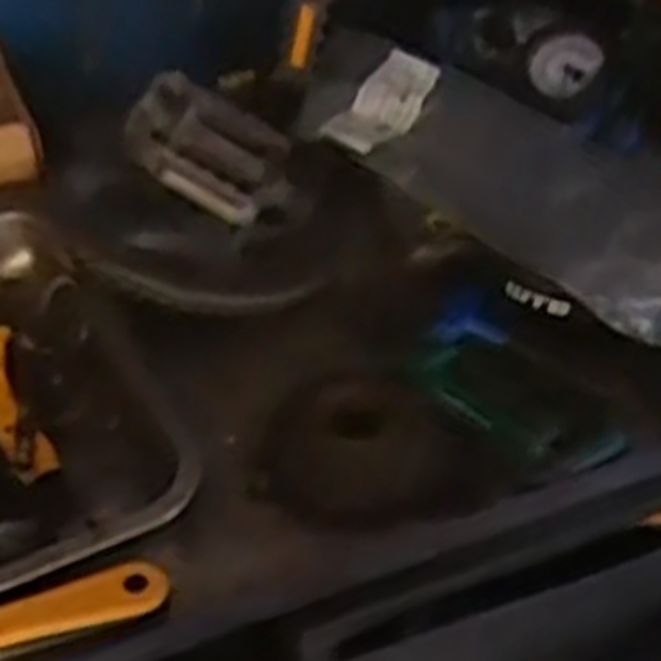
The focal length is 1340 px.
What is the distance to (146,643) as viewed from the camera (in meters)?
0.684

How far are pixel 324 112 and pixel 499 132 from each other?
0.521 ft

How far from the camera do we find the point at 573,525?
2.618ft

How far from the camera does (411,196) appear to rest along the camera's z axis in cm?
83.8

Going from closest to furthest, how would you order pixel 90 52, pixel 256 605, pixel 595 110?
pixel 256 605, pixel 595 110, pixel 90 52

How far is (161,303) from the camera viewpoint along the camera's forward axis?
0.789m

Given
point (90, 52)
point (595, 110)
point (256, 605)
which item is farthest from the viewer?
point (90, 52)

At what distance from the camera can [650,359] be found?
0.741m

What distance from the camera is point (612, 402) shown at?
74.6 centimetres

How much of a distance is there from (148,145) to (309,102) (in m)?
0.162

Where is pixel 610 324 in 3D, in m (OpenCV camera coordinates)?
(0.158, -0.003, 0.748)

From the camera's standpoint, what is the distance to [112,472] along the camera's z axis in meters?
0.741

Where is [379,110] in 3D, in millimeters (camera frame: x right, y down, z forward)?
(33, -140, 882)

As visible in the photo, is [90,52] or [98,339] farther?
[90,52]

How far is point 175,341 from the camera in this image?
0.781 m

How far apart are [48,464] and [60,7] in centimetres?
31.0

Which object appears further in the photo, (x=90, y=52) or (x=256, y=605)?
(x=90, y=52)

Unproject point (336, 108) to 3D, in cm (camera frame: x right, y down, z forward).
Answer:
(0.5, -14.9, 93.2)

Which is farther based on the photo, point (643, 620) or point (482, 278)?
point (643, 620)

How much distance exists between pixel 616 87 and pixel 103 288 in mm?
322

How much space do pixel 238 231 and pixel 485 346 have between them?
0.172 m

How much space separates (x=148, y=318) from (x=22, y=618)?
204 mm

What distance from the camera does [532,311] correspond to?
0.785m
